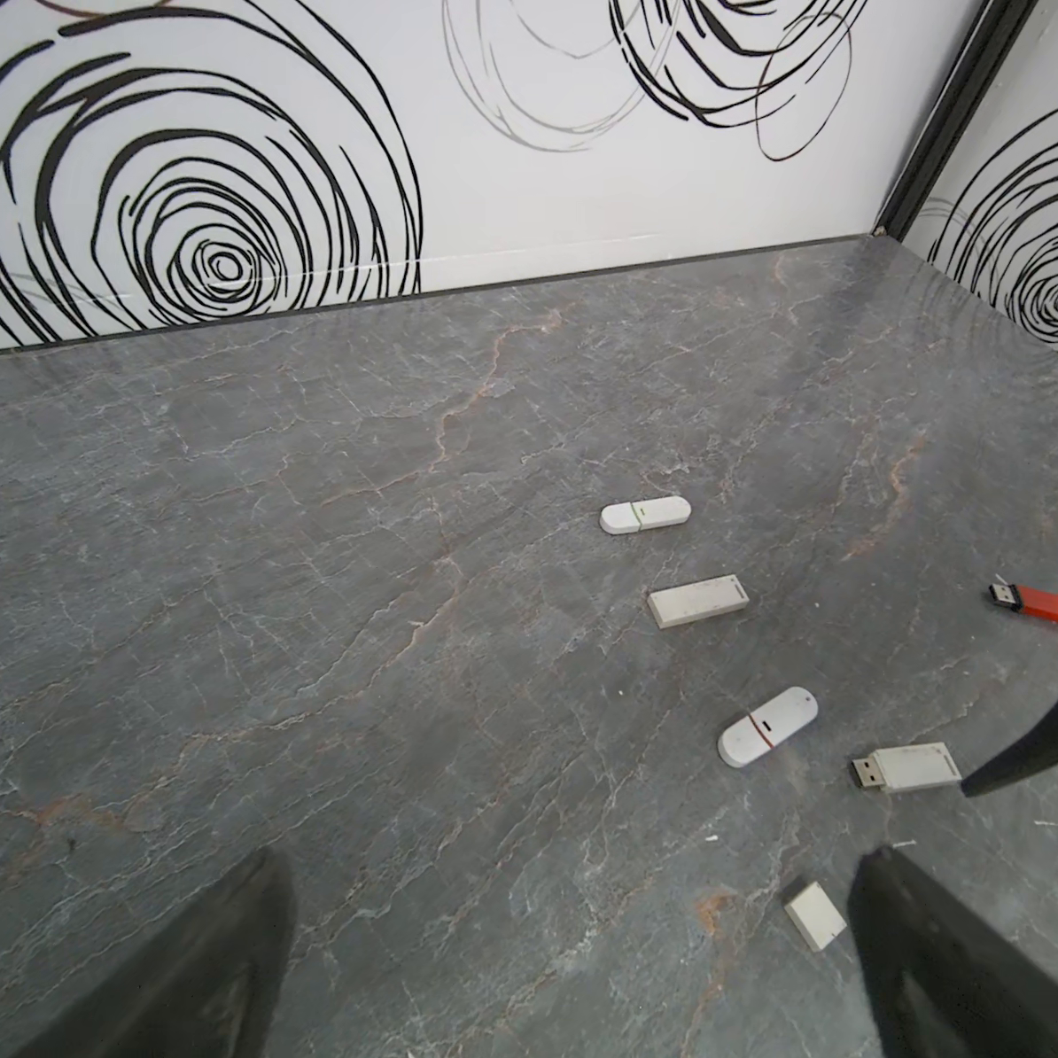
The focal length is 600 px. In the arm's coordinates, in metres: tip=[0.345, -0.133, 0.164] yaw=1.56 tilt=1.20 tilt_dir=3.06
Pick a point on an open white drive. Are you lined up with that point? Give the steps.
Open white drive: pixel (914, 766)
Going straight down, the gripper lands at: (493, 999)
Gap right in the picture ≈ 0.197 m
Gap up in the picture ≈ 0.089 m
Picture right, in the arm's axes = (cos(yaw), sin(yaw)) = (cos(1.56), sin(1.56)) = (0.011, 1.000)
Picture up, in the arm's axes = (-sin(yaw), cos(yaw)) = (-1.000, 0.011)
Move = gap right · picture right + gap up · picture up = 0.197 · (0.011, 1.000) + 0.089 · (-1.000, 0.011) = (-0.087, 0.198) m
Target = tip + move = (0.345, -0.133) + (-0.087, 0.198) = (0.258, 0.065) m
Length of the move = √((-0.087)² + 0.198²) = 0.216 m
Lined up (within 0.02 m)? 0.216 ≥ 0.02, so no
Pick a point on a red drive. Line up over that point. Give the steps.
Red drive: pixel (1040, 602)
Going straight down, the gripper lands at: (493, 999)
Gap right in the picture ≈ 0.326 m
Gap up in the picture ≈ 0.193 m
Picture right, in the arm's axes = (cos(yaw), sin(yaw)) = (cos(1.56), sin(1.56)) = (0.011, 1.000)
Picture up, in the arm's axes = (-sin(yaw), cos(yaw)) = (-1.000, 0.011)
Move = gap right · picture right + gap up · picture up = 0.326 · (0.011, 1.000) + 0.193 · (-1.000, 0.011) = (-0.189, 0.328) m
Target = tip + move = (0.345, -0.133) + (-0.189, 0.328) = (0.156, 0.195) m
Length of the move = √((-0.189)² + 0.328²) = 0.379 m
Lined up before moving (within 0.02 m)? 0.379 ≥ 0.02, so no
